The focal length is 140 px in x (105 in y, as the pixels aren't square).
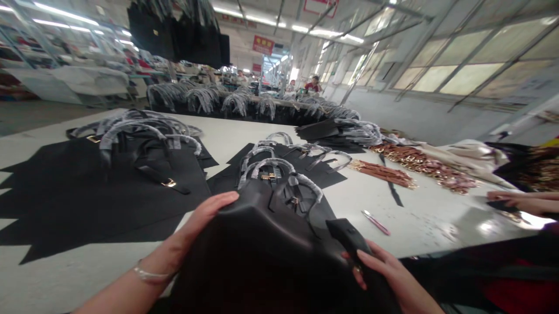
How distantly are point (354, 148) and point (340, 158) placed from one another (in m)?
0.290

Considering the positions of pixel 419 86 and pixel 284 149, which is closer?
pixel 284 149

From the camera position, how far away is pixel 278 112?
188.3 cm

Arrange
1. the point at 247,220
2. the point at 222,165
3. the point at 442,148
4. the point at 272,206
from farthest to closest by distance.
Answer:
1. the point at 442,148
2. the point at 222,165
3. the point at 272,206
4. the point at 247,220

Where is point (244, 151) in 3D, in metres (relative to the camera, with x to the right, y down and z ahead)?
(-0.204, -0.054, 0.776)

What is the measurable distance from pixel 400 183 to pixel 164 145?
108.2 centimetres

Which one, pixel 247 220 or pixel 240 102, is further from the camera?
pixel 240 102

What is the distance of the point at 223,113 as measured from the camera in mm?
1287

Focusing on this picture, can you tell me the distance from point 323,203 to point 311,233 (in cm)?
18.6

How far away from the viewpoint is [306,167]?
0.678 metres

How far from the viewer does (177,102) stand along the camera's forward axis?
1207 mm

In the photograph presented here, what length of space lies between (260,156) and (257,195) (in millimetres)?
419

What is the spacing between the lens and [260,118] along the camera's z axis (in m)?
1.545

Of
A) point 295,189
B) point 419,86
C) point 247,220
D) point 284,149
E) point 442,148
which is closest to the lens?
point 247,220

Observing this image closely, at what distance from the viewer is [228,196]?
0.255m

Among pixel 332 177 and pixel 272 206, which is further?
pixel 332 177

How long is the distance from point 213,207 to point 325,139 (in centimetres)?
95.2

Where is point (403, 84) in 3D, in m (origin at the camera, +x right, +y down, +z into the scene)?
(2.737, -2.217, 3.055)

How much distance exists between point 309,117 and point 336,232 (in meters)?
1.848

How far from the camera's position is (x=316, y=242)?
0.301m

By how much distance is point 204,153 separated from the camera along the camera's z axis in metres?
0.645

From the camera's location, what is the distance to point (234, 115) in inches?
51.58

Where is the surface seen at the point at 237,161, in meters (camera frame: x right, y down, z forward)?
(-0.209, 0.019, 0.657)
